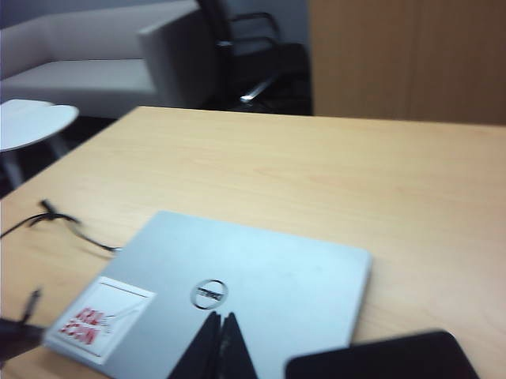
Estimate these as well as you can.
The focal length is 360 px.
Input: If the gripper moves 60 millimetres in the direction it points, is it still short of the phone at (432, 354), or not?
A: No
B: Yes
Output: B
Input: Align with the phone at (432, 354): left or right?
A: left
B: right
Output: B
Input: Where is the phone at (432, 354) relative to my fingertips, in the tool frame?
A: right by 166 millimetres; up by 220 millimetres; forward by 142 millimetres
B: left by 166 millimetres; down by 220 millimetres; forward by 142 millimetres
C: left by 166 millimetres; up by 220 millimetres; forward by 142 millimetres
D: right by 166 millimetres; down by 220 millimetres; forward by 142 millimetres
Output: D
